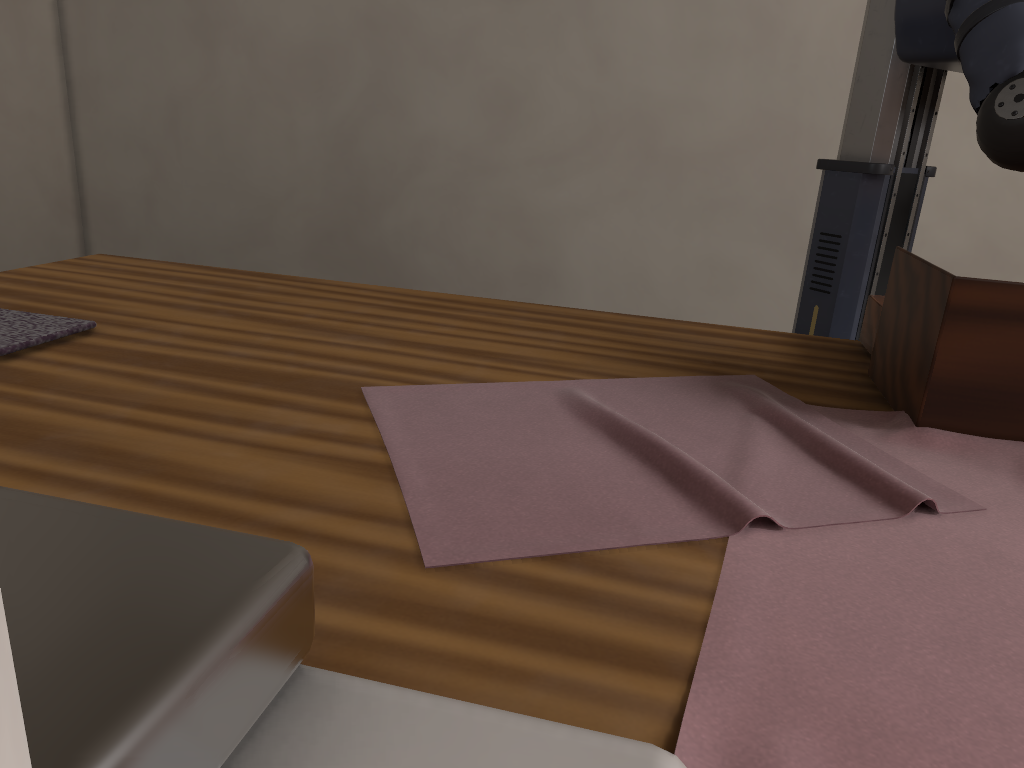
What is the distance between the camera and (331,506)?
43.4 cm

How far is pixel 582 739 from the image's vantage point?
0.21m

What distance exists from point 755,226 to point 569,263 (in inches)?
21.67

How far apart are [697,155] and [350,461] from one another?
190.7 cm

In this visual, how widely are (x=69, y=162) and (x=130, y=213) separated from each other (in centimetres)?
25.8

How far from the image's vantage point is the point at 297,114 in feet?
7.83

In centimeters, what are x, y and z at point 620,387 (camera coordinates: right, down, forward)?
(9.6, 0.3, 67.3)

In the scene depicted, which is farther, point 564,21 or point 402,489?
point 564,21

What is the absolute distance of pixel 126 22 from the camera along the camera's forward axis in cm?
242.8

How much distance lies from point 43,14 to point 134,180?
55.4 centimetres

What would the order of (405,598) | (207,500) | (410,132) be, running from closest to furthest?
(405,598), (207,500), (410,132)

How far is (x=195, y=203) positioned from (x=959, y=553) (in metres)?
2.61

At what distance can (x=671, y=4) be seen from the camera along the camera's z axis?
6.733 ft

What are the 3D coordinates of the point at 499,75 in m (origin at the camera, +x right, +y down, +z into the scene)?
(-0.037, -0.901, 2.210)

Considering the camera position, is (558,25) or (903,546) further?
(558,25)

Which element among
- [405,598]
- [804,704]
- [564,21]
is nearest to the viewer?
[804,704]

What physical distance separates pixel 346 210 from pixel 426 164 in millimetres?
313

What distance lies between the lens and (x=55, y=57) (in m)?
2.48

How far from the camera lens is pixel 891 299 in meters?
0.71

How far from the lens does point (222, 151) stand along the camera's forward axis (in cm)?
248.2

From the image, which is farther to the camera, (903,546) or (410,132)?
(410,132)

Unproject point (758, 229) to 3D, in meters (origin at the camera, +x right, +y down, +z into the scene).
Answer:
(0.707, -0.443, 2.170)

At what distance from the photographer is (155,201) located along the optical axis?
2594 mm
